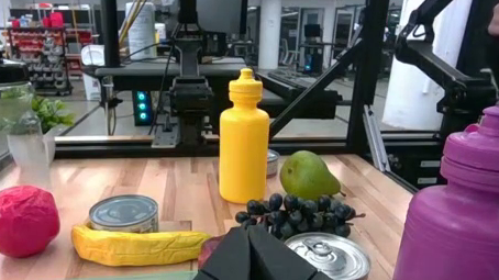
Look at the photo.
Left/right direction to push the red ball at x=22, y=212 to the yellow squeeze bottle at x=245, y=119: right.
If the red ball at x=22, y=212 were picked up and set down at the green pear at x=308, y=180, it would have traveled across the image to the right.
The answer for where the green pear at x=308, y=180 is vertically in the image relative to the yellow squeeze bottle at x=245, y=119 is down.
